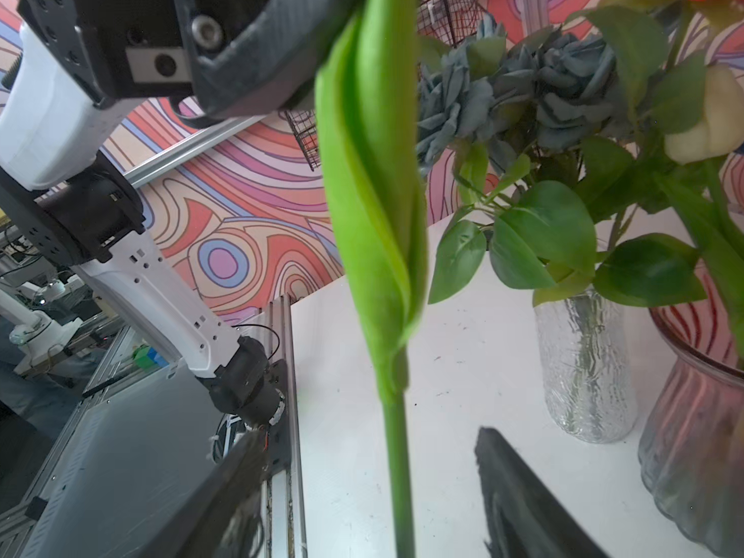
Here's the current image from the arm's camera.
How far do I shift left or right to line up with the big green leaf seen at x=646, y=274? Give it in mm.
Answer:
right 169
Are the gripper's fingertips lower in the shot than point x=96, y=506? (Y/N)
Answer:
N.
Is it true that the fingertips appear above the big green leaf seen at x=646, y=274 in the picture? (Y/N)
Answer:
N.
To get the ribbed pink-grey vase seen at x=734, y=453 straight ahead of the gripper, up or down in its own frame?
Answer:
down
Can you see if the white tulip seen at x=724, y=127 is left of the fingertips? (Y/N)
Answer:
N.
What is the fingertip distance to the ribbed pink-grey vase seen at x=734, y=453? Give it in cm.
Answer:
27.5
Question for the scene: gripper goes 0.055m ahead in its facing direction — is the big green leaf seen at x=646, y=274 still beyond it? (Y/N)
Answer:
Y.
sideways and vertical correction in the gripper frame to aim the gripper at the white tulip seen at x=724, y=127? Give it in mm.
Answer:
right 176, up 65
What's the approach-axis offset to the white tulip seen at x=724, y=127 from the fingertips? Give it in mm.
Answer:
118
